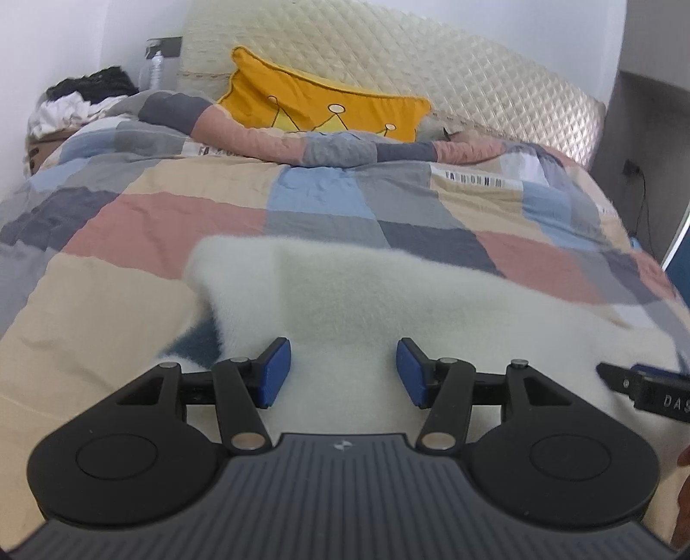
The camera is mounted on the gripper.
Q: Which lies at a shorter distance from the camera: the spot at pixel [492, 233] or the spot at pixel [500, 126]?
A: the spot at pixel [492, 233]
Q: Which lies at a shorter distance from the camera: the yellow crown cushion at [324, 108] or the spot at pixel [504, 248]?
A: the spot at pixel [504, 248]
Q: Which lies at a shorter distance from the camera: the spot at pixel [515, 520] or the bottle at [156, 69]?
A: the spot at pixel [515, 520]
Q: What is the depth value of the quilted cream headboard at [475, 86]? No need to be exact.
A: 100 cm
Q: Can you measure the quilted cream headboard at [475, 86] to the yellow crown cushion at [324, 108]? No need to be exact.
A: 60 cm
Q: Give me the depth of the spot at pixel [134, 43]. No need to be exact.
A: 87 cm
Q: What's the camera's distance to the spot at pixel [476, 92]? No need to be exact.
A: 101 cm
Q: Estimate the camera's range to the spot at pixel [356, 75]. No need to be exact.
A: 97 cm
